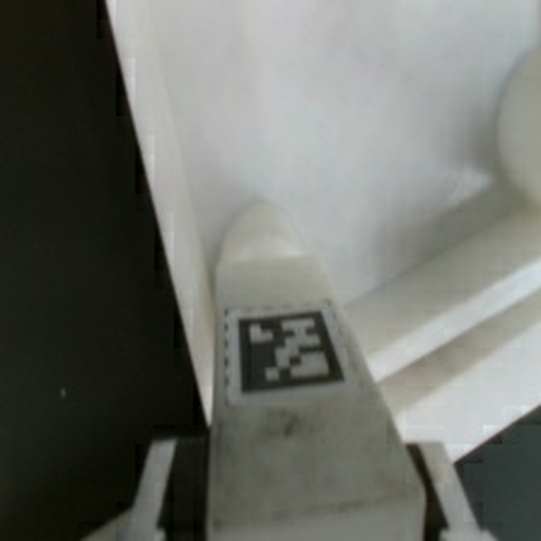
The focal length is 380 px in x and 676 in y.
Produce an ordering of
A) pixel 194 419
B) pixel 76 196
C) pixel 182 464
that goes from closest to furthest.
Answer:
pixel 182 464
pixel 76 196
pixel 194 419

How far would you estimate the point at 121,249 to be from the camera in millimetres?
142

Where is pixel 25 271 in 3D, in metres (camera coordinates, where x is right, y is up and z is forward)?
(-0.090, -0.001, 0.139)

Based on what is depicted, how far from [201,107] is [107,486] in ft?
0.318

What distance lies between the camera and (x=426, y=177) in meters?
0.150

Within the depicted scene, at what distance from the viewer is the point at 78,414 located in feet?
0.498

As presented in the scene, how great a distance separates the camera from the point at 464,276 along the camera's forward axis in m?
0.146

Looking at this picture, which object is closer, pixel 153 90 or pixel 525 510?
pixel 153 90

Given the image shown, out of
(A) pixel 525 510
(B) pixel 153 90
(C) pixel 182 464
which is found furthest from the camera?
(A) pixel 525 510

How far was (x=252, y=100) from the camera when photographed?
0.136m

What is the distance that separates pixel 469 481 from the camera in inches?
7.27

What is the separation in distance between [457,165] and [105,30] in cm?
13.3

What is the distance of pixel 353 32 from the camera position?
0.137 meters

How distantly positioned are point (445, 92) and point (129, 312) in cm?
13.0

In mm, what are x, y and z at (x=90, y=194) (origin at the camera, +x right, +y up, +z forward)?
(-66, 14, 137)

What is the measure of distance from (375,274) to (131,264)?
0.096m

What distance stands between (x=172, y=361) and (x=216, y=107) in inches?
2.34

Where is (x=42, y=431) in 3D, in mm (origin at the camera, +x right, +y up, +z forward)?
(-92, -37, 151)

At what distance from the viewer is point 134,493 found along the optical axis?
0.529ft

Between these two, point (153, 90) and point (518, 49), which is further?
point (518, 49)

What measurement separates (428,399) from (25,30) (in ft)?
0.509

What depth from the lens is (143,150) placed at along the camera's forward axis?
0.363ft
